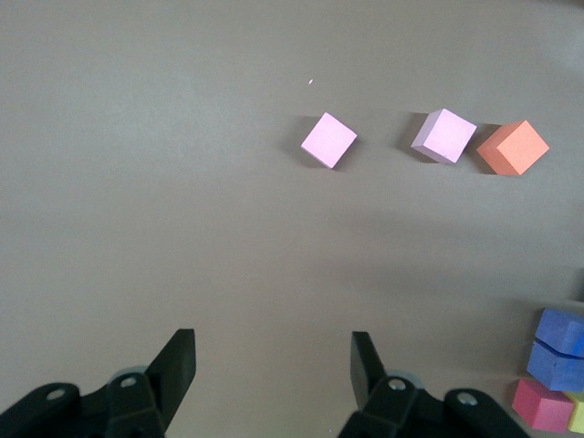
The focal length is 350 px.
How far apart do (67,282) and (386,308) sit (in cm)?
57.9

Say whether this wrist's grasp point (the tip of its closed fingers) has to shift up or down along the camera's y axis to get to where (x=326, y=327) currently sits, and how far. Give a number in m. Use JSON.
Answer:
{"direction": "down", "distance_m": 0.129}

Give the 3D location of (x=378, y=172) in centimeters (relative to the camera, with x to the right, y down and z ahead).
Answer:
(14.3, -8.6, 60.7)

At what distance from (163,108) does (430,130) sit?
43.2 cm

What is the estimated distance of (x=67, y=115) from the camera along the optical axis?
23.14 inches

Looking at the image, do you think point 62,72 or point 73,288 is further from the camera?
point 73,288

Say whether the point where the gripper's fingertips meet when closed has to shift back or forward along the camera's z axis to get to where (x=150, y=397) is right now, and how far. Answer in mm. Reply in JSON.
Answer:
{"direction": "back", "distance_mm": 58}

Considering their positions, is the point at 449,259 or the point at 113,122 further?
the point at 449,259

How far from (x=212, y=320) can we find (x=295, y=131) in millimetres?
369

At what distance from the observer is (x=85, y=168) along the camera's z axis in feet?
1.974

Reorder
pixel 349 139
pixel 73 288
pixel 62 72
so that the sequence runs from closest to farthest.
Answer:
pixel 349 139 → pixel 62 72 → pixel 73 288

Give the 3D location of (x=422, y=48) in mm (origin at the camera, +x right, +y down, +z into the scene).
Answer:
(209, -286, 577)

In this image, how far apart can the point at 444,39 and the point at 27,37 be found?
678 mm

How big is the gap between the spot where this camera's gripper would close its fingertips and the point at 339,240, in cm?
47.0

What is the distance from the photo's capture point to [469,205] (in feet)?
2.029

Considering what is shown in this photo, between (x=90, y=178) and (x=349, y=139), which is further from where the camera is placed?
(x=90, y=178)

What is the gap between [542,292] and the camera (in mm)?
645

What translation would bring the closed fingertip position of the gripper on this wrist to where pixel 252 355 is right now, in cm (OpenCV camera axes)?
(-6.9, 18.4, 49.3)

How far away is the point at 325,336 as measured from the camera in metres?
0.652

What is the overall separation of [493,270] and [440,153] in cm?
25.4

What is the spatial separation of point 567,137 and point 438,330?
0.405m

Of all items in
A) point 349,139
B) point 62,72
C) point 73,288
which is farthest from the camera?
point 73,288

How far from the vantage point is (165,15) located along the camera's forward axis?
0.566 m

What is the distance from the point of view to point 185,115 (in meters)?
0.589

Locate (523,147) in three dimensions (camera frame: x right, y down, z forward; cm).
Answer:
(35.4, -11.7, 54.3)

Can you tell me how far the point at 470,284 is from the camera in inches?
25.23

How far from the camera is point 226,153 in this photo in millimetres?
600
